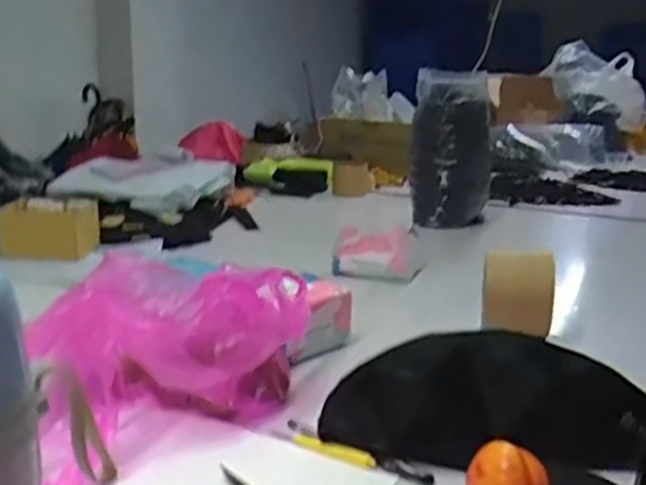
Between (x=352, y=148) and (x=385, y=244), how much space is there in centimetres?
95.4

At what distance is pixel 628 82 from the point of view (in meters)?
2.46

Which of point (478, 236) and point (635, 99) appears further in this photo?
point (635, 99)

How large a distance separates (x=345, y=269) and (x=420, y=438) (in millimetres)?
537

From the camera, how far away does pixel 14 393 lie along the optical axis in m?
0.31

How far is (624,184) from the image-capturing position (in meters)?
1.91

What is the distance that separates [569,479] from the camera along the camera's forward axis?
57.0cm

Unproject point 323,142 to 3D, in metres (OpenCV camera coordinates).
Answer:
(0.001, -0.287, 2.128)

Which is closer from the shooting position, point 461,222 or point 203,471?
point 203,471

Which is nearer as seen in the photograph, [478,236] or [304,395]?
[304,395]

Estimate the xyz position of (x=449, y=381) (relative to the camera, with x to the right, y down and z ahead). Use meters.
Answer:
(0.102, 0.113, 0.603)

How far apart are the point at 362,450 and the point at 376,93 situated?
1.67 m

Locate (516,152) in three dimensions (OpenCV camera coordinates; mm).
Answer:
(558, -261, 2140)

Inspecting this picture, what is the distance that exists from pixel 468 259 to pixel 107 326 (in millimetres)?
1009

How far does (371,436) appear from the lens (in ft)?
2.02

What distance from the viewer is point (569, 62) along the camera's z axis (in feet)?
8.43

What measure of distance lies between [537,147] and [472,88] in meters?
0.78

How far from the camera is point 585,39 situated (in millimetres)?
2694

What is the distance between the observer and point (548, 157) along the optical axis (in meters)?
2.15

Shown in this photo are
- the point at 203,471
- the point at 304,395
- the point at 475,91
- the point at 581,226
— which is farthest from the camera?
the point at 581,226

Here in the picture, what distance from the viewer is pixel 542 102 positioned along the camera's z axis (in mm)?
2439

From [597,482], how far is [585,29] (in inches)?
95.68

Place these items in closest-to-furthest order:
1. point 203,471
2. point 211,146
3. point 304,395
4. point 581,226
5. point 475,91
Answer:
point 203,471 → point 304,395 → point 475,91 → point 581,226 → point 211,146
